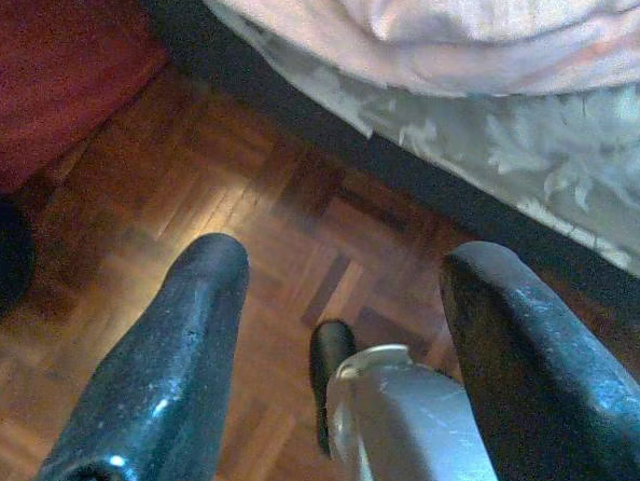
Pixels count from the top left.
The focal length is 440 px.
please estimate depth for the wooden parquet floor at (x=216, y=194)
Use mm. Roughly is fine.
roughly 674mm
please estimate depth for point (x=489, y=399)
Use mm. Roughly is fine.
roughly 79mm
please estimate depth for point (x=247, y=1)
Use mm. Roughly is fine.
roughly 299mm
